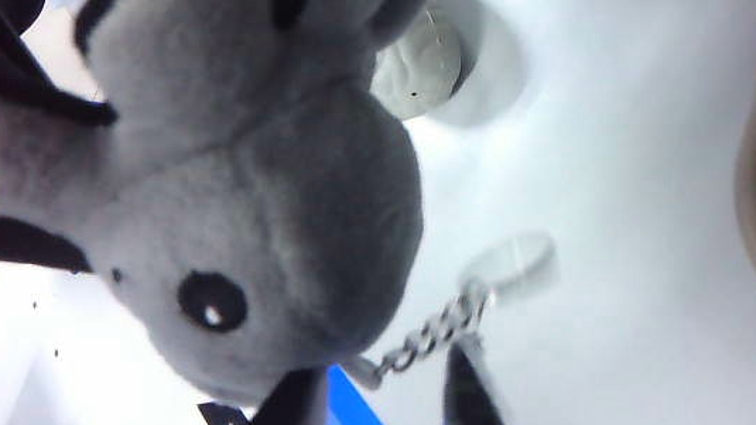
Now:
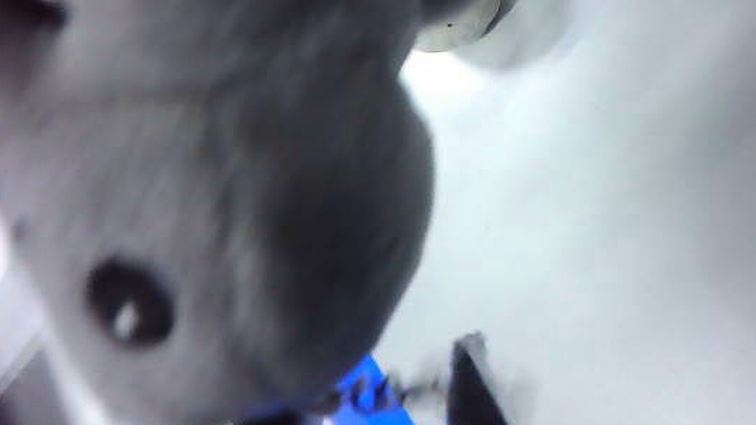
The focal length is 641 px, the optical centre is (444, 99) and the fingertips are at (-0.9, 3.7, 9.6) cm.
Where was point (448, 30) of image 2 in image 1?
[413, 98]
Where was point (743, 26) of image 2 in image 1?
[685, 54]
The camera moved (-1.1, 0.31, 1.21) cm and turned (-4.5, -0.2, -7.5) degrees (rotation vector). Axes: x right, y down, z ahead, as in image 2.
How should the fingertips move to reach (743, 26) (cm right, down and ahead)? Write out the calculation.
Same point in image 1: (685, 54)
Lens distortion: small
With the camera's turn undone = (685, 54) rotated by (4.5, 0.2, 7.5) degrees = (696, 35)
Disparity in x = 696 - 743 = -47 px
Pixels from centre = 696 - 444 = 252 px
Depth = (focal length * move right - pixels from centre * move ahead) / disparity = (641 * (-1.1) - 252 * 1.21) / (-47) = (-705.1 - 304.92) / (-47) = -1010.02 / (-47) = 21.5 cm
Right of the camera = (x - centre x) * depth / focal length = (743 - 444) * 21.5 / 641 = 10.0 cm
Down from the camera = (y - centre y) * depth / focal length = (26 - 99) * 21.5 / 641 = -2.4 cm
From the fingertips = (right, down, depth) - fingertips = (10.0, -2.4, 21.5) - (-0.9, 3.7, 9.6) = (10.9, -6.1, 11.9) cm
Would the fingertips close on that exact spot? no
